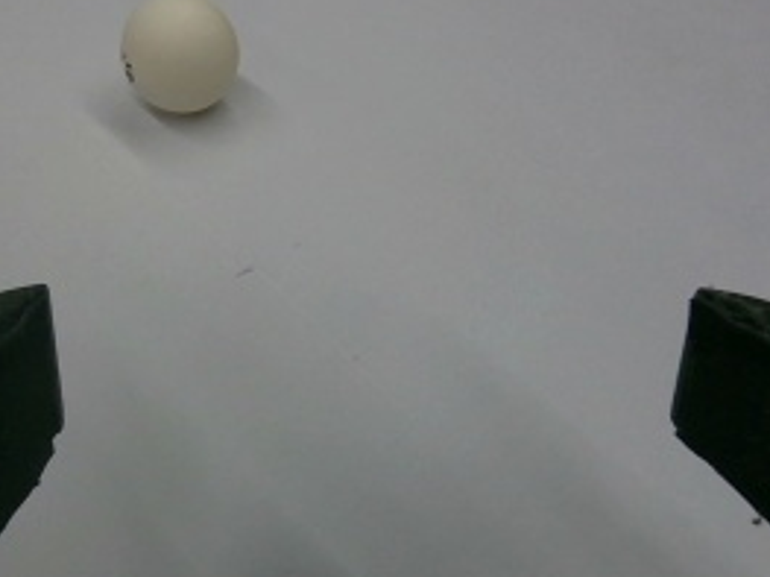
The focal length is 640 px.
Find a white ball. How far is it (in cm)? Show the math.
Location: (182, 48)
Opposite edges: (121, 52), (238, 52)
Size in the image = 238 − 121 = 117 px
Real size ≈ 3.9 cm
Depth = focal length × real size / size in the image = 640 × 3.9 / 117 = 21.3 cm
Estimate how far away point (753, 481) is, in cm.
7.9
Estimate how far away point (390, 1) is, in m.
0.298
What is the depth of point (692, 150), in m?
0.252
